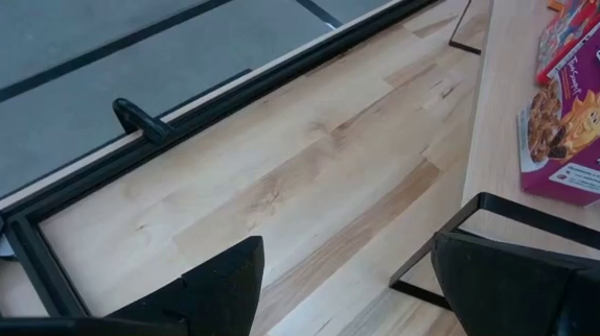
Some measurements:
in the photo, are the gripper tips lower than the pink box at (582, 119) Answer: yes
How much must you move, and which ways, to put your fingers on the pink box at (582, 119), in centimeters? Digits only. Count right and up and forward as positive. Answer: [13.7, 2.9, 9.1]
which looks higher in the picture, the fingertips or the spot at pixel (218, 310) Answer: the fingertips
